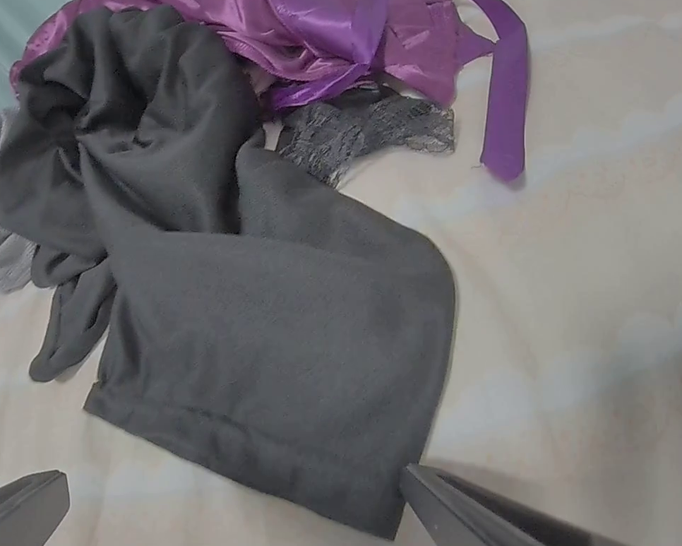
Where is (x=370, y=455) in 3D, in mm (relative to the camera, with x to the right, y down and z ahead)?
(11, 53, 104)

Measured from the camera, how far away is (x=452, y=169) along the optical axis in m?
0.159

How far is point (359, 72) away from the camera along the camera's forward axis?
0.179 m

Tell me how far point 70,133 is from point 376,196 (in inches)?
8.29

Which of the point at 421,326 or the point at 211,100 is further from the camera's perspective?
the point at 211,100

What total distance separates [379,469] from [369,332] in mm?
41

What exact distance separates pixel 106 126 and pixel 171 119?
0.225 ft

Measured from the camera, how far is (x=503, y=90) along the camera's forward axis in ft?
0.550

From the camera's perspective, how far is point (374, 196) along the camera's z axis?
164 millimetres

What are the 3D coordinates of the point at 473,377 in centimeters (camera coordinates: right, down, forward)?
(4.2, 3.1, 11.3)

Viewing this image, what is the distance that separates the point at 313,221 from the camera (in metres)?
0.143

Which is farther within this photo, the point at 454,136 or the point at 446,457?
the point at 454,136

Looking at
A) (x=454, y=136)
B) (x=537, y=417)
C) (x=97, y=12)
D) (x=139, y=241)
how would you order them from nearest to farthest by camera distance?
(x=537, y=417)
(x=139, y=241)
(x=454, y=136)
(x=97, y=12)

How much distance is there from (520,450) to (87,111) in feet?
0.973

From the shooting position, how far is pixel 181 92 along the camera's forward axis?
181mm

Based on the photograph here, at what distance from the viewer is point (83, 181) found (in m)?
0.181

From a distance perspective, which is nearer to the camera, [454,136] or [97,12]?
[454,136]

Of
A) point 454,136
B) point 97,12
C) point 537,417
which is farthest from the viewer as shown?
point 97,12

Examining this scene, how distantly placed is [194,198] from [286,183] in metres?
0.044

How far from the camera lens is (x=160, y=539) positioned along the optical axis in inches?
4.05

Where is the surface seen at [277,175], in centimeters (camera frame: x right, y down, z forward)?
(-2.7, -4.4, 16.1)

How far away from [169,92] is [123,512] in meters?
0.216

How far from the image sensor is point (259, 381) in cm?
12.2
